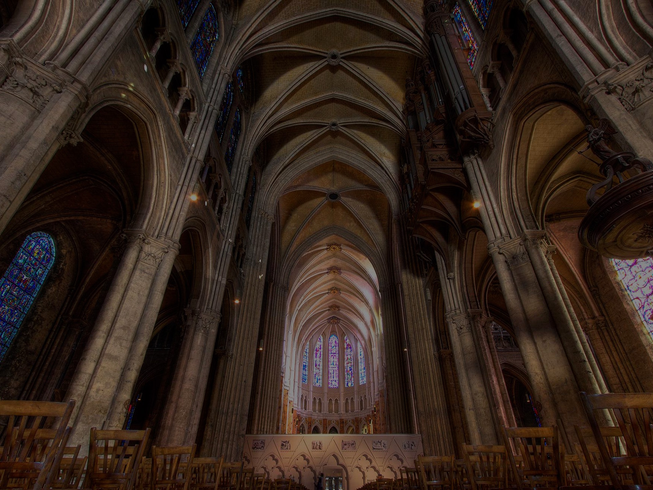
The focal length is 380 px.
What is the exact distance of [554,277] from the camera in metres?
7.28

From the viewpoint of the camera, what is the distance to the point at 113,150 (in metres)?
9.25

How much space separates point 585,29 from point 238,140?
12720 millimetres

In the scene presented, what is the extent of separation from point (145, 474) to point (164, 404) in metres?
6.98

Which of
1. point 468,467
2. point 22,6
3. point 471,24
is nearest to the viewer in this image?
point 468,467

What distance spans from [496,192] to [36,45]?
8.59 metres

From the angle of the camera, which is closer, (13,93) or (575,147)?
(13,93)

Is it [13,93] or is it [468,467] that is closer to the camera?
[468,467]

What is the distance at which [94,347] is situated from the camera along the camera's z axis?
6481mm

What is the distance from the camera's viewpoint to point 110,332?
671 centimetres

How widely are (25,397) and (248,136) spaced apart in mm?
12250

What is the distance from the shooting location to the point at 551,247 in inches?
299

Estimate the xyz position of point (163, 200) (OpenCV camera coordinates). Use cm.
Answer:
(-368, -102, 860)

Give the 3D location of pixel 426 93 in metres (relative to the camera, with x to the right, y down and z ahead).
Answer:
(3.71, -5.64, 13.92)

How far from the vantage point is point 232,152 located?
14856mm

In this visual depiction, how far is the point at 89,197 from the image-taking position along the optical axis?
40.0 feet

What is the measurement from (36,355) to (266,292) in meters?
10.5

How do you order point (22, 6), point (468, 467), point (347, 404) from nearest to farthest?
point (468, 467)
point (22, 6)
point (347, 404)

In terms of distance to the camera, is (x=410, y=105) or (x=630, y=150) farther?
(x=410, y=105)

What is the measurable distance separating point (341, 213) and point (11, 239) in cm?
1633

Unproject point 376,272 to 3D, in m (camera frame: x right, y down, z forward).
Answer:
(3.03, 1.65, 22.63)

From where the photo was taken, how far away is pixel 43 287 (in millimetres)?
13543

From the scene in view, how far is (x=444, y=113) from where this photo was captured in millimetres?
10561
